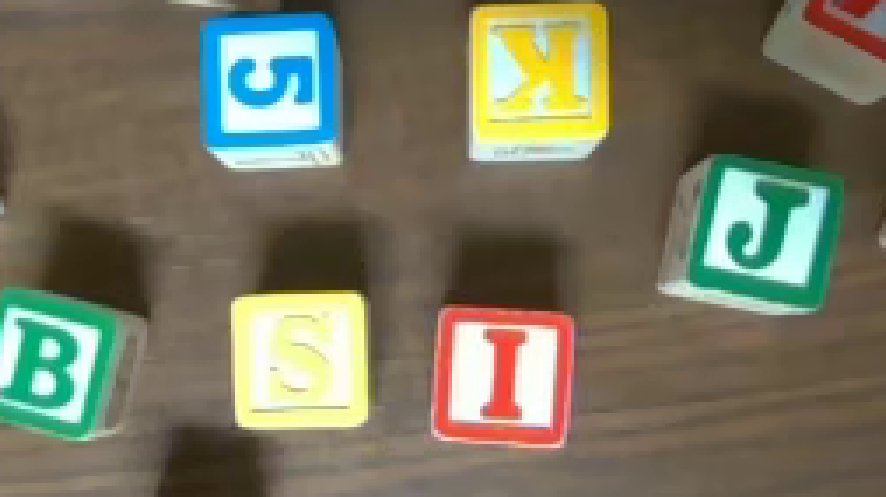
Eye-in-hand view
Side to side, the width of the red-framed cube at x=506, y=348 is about three centimetres.
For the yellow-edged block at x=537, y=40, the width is three centimetres.
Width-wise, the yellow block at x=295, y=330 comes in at three centimetres.
